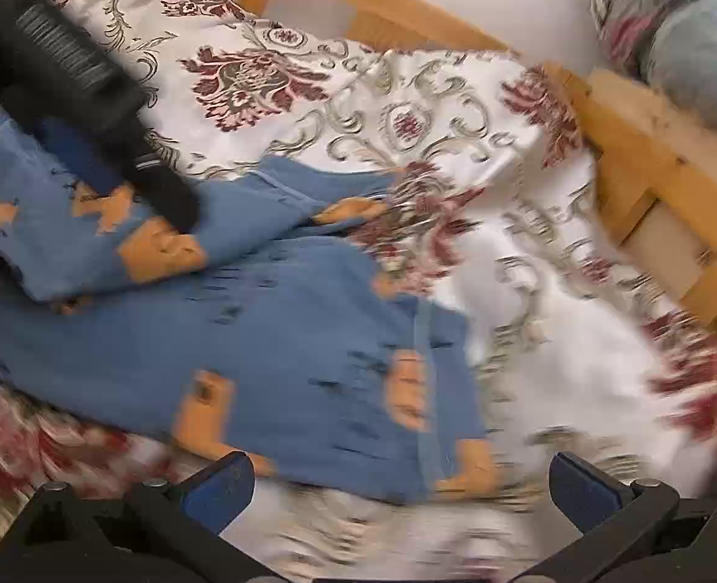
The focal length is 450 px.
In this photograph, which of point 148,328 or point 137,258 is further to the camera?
point 137,258

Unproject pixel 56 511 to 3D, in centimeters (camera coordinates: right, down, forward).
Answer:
(-5.7, 3.7, 6.3)

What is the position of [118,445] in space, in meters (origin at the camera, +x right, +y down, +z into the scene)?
(-0.093, 0.055, 0.151)

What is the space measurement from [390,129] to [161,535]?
44.5cm

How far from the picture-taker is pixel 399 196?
1.162ft

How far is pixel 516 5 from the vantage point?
0.65 meters

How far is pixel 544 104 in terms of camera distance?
0.50 metres

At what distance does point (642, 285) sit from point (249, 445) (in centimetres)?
33.6

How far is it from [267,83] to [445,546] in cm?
43.9

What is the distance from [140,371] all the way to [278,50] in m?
0.51

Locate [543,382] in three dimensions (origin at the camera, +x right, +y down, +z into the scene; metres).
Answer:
(0.097, 0.047, 0.226)

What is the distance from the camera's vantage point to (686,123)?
16.92 inches

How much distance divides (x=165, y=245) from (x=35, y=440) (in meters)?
0.12

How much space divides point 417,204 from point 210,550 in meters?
0.31

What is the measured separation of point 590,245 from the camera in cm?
36.9

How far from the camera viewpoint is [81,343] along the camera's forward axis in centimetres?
16.9

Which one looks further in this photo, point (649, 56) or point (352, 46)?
point (352, 46)

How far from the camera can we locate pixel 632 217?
1.506ft

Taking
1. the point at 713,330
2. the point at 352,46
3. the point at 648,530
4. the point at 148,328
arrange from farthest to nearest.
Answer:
the point at 352,46 > the point at 713,330 > the point at 148,328 > the point at 648,530

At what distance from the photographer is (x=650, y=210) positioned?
17.66 inches

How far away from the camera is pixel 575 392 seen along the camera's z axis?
20.9 centimetres

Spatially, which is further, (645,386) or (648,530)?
(645,386)

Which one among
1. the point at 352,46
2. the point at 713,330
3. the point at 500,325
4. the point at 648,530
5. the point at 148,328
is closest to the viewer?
the point at 648,530
